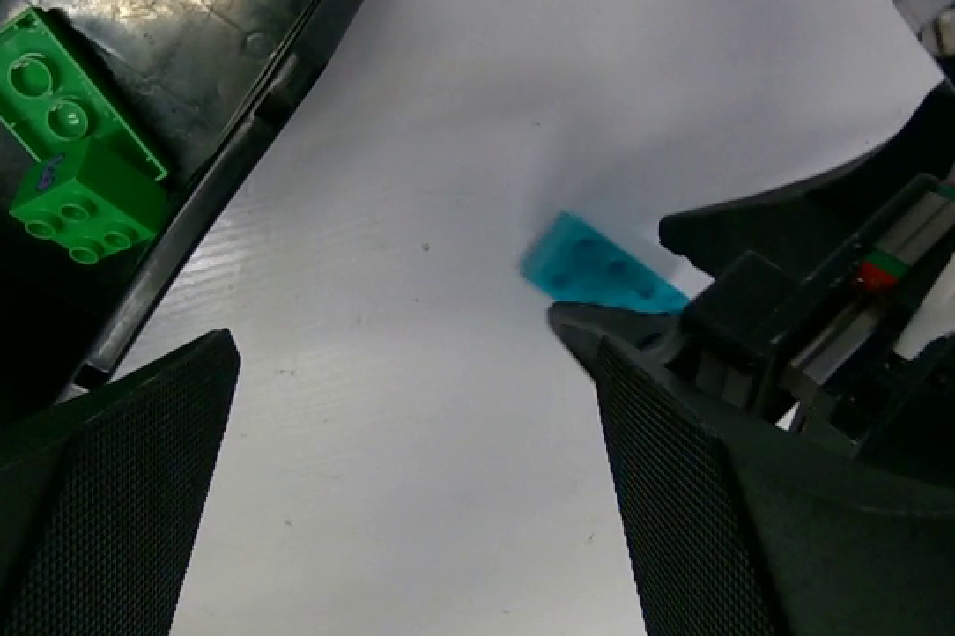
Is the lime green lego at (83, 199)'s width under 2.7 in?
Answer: yes
